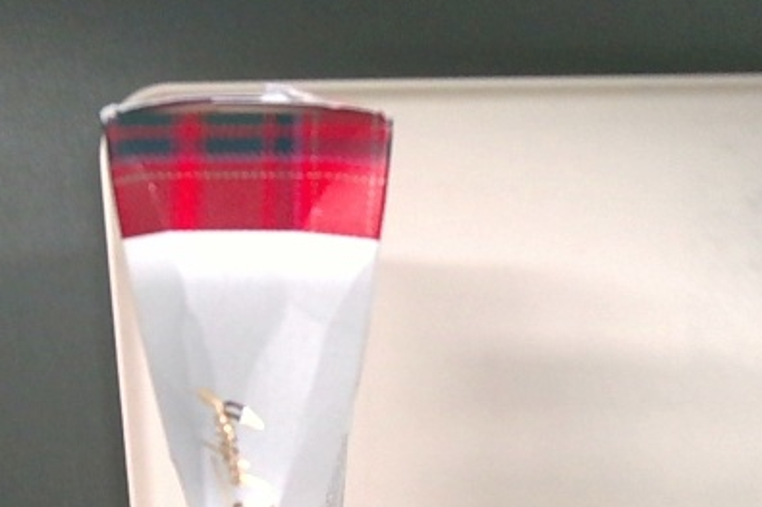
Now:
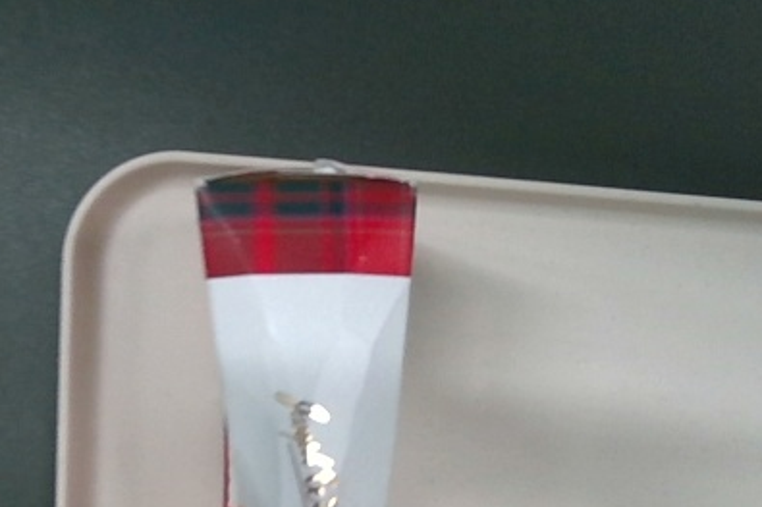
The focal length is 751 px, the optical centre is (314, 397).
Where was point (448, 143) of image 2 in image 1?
[341, 59]
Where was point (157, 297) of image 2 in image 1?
hidden
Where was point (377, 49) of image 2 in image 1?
out of view
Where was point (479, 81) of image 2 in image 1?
[357, 14]
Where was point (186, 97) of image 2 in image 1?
[163, 46]
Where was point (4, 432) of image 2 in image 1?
[69, 288]
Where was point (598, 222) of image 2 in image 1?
[447, 103]
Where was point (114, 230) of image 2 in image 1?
hidden
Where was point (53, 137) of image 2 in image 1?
[77, 83]
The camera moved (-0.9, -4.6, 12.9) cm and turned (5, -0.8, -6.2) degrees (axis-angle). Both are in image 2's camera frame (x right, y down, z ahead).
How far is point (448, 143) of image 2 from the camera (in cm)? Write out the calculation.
Same point in image 1: (341, 59)
Lens distortion: small
With the camera's turn undone = (341, 59) rotated by (-5, 0.8, 6.2) degrees = (382, 140)
Shift in x = 382 - 448 = -66 px
Pixels from centre = 382 - 314 = 68 px
Depth = (focal length * move right - pixels from centre * move ahead) / shift = (751 * (-0.9) - 68 * 12.9) / (-66) = (-675.9 - 877.2) / (-66) = -1553.1 / (-66) = 23.5 cm
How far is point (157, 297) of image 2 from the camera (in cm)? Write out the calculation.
Same point in image 1: hidden, so can't triangulate
Depth ~ 23.8 cm
